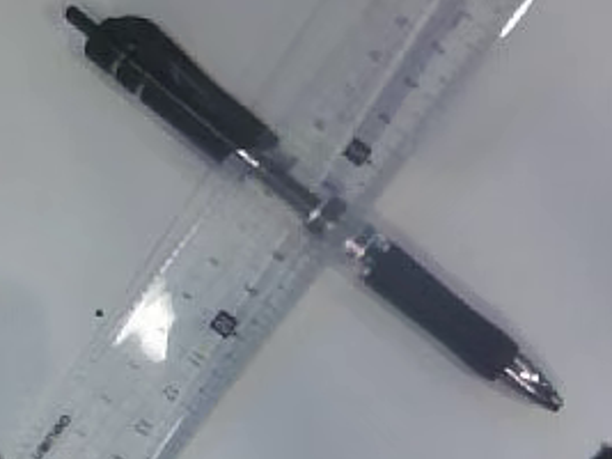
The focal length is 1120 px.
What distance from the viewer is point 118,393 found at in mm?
260

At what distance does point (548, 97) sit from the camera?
278 mm

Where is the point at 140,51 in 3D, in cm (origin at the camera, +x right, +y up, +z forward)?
(-3.9, 4.1, 26.2)

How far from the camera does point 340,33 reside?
268 millimetres

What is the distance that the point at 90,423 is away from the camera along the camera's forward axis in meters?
0.260

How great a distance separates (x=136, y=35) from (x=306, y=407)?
0.096 m

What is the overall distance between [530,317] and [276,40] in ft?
0.298

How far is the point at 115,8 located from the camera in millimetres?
272

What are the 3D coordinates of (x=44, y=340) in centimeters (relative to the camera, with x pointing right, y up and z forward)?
(-6.1, -2.6, 26.2)

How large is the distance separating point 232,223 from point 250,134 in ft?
0.070

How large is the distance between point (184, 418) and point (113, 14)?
0.322 ft

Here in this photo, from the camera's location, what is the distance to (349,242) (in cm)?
26.3

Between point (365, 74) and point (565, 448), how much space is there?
100mm

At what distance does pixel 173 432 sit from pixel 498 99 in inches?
4.40

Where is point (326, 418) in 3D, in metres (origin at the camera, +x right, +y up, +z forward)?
(0.005, -0.045, 0.265)

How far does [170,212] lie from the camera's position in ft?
0.878

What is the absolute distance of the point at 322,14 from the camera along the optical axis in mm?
273

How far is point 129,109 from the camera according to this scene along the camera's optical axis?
0.884ft
